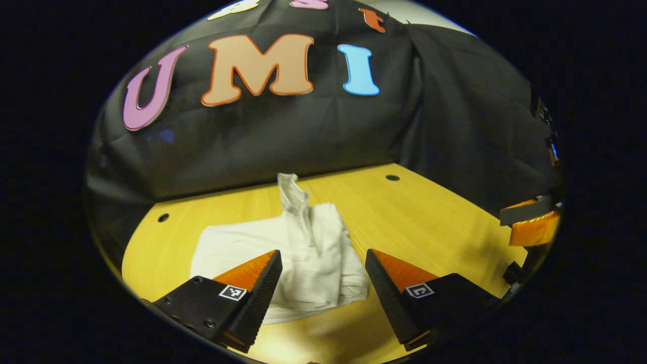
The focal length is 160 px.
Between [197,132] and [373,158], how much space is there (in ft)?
2.08

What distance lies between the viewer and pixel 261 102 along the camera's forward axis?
0.38m

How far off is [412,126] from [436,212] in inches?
18.43

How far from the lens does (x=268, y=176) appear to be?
51.0cm

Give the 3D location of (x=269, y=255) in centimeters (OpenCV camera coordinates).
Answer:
(-5.0, 7.3, 13.2)

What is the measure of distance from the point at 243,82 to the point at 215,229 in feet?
1.46

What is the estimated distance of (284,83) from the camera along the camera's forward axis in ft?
1.24

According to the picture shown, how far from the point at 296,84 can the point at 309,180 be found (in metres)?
0.36

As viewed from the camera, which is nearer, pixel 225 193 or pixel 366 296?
pixel 366 296

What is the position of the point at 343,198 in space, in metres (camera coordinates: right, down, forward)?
(0.058, 0.041, 0.454)

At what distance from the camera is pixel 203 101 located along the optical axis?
294 millimetres

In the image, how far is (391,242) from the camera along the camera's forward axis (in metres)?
0.30

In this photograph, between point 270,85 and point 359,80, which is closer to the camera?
point 270,85

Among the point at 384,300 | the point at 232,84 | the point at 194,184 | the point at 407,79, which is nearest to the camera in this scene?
the point at 384,300

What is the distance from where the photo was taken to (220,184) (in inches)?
17.89

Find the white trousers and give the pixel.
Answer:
[297,252]

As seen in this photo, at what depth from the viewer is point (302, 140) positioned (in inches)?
19.34

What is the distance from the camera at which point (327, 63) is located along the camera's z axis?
15.17 inches

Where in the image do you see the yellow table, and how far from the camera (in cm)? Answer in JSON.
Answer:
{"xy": [430, 223], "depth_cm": 34.1}
